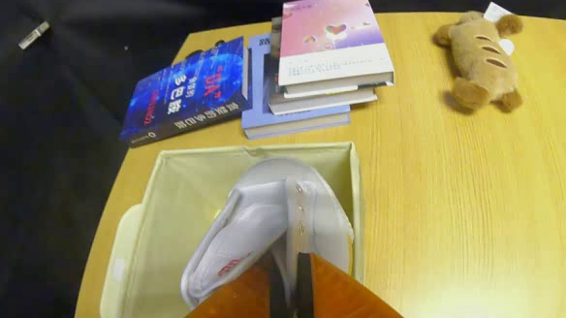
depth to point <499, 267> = 300 millimeters
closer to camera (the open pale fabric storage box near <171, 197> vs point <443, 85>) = the open pale fabric storage box near <171, 197>
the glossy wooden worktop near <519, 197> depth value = 335 millimeters
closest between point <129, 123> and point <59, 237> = point <129, 123>
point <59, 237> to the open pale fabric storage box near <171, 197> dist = 705 millimeters
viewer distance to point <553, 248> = 280 millimeters
